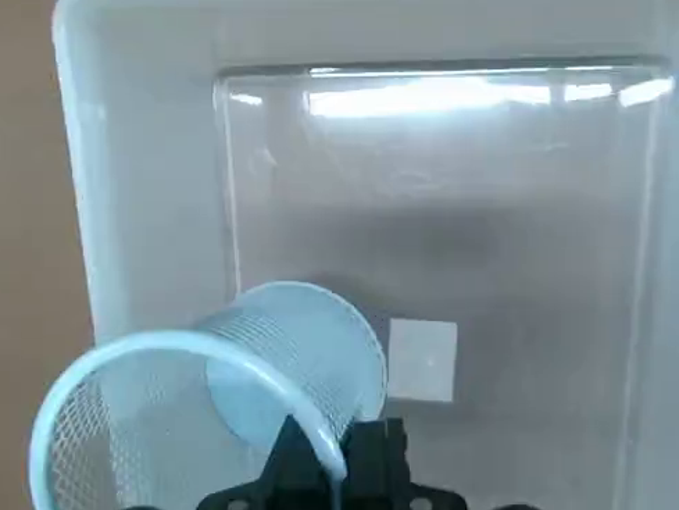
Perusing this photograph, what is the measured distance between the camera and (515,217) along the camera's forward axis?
10.32 inches

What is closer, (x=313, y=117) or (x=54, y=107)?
(x=313, y=117)

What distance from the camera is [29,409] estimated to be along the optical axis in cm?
33.5

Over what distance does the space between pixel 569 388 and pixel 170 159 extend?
0.228 meters

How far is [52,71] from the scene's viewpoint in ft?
0.962

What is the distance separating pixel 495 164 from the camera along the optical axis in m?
0.260

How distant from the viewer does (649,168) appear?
0.809 ft

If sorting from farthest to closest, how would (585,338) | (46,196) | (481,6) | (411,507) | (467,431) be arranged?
(46,196) → (467,431) → (585,338) → (481,6) → (411,507)

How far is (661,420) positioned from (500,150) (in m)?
0.166

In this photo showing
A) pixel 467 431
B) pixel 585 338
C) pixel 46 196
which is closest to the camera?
pixel 585 338

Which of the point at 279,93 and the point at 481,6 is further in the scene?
the point at 279,93

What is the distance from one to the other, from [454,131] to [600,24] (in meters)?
0.077

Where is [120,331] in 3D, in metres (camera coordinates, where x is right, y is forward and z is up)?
(-0.085, 0.214, -0.030)

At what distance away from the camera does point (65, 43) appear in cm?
18.1

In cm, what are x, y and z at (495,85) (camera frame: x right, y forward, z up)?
(7.4, 25.3, 8.1)

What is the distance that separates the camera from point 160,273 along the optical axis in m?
0.240

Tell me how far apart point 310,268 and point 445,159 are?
0.089 meters

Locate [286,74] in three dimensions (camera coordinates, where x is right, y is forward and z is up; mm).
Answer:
(-25, 270, 89)

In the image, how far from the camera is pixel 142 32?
200 mm

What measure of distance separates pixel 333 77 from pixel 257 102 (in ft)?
0.133

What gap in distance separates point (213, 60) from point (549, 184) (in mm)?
172

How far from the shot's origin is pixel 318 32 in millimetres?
258

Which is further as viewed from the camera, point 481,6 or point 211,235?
point 211,235
